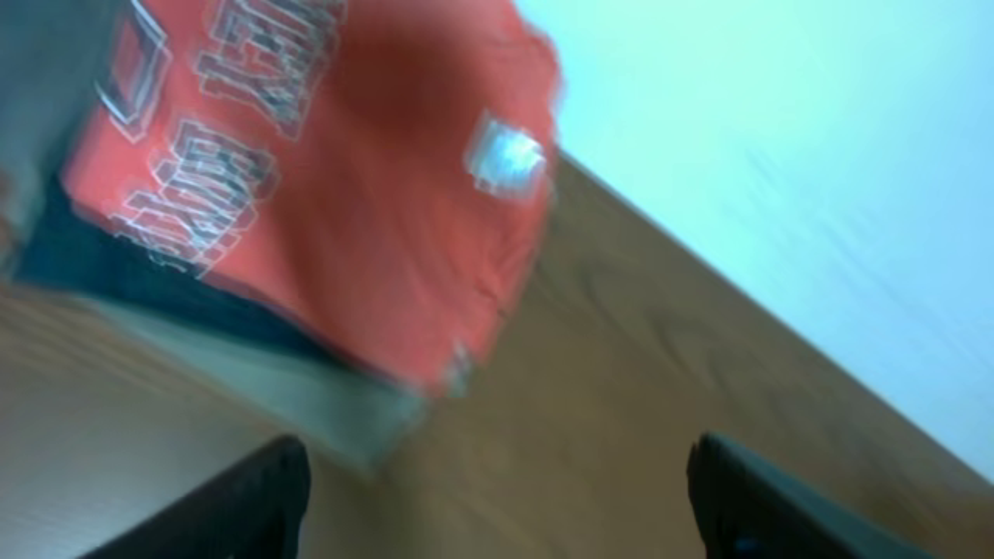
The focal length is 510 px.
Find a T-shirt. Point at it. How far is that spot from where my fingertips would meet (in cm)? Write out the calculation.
Where the fingertips would meet: pixel (495, 458), depth: about 9.5 cm
T-shirt: pixel (316, 156), depth: about 26.4 cm
Ahead = object depth - fingertip depth = 26.4 - 9.5 = 16.9 cm
Right of the fingertips: about -9.6 cm
Down from the fingertips: about -9.9 cm
Straight-line distance = sqrt(ahead^2 + right^2 + down^2) = sqrt(16.9^2 + (-9.6)^2 + (-9.9)^2) = 21.8 cm
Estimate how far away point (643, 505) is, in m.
0.51
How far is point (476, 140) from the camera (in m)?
0.29
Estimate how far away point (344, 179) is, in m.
0.27
